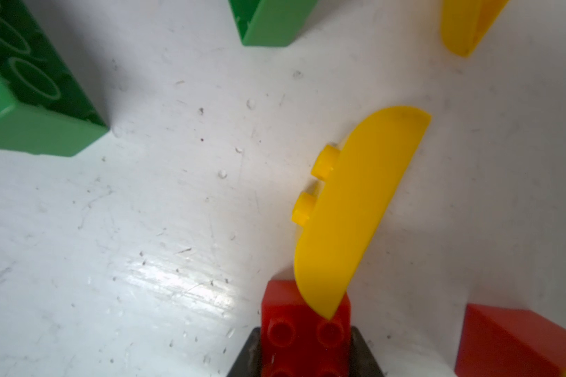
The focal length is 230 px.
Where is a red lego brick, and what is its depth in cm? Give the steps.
Pixel: (305, 343)
Opposite edges: (261, 348), (349, 348)
Span in pixels = 349 − 261 = 88 px
Physical span ≈ 3.1 cm
Distance = focal length × physical span ÷ span in pixels = 230 × 3.1 ÷ 88 = 8.1 cm
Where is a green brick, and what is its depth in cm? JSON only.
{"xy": [34, 112], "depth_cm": 6.7}
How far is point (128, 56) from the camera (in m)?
0.090
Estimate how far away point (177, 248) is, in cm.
9.8
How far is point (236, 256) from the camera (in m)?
0.099
